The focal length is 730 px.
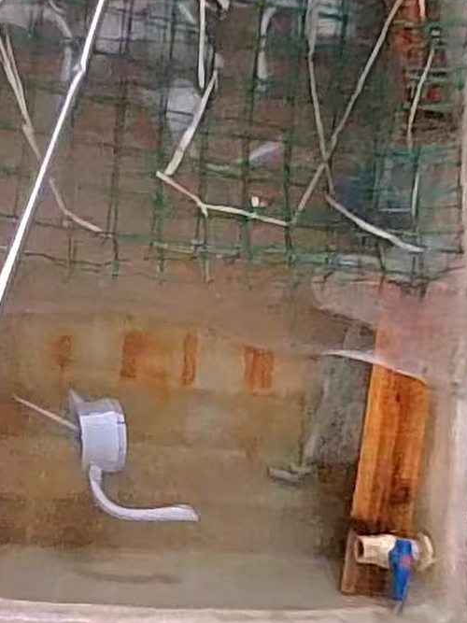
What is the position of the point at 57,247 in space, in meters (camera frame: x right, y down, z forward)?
(-0.226, -0.081, 0.917)

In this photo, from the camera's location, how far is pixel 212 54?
3.337ft

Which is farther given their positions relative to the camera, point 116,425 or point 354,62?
point 354,62

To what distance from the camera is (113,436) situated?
0.893 metres

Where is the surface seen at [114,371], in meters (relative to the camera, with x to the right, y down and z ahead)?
(-0.179, 0.090, 1.070)

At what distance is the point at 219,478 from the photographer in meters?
1.097

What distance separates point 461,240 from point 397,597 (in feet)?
1.565

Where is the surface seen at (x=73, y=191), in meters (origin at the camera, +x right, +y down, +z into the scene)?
(-0.207, -0.153, 0.925)

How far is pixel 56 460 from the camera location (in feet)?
3.468

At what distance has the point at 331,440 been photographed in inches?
42.83

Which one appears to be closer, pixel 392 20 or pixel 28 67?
pixel 28 67

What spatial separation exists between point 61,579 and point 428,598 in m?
0.513

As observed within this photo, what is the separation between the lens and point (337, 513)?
106.7 centimetres

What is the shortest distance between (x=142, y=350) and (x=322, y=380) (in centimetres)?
27.2

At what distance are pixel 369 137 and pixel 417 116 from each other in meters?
0.068

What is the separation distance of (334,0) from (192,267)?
421 millimetres

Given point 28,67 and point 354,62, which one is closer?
point 28,67

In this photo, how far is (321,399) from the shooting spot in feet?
3.644

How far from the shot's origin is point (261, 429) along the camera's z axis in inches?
43.92

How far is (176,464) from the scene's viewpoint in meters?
1.086

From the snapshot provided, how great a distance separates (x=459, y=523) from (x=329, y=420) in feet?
0.709
